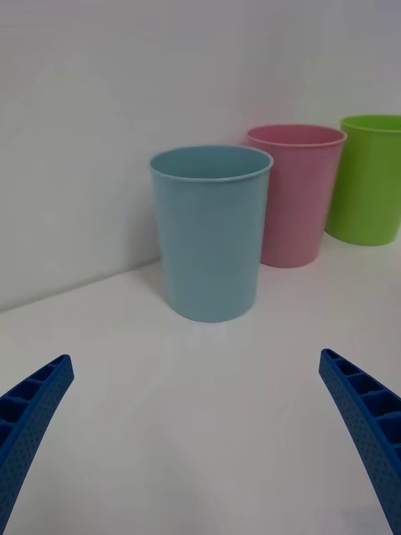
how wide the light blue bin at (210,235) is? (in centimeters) 14.2 cm
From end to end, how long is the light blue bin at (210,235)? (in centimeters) 26.7 cm
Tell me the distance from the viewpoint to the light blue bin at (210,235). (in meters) 0.408 m
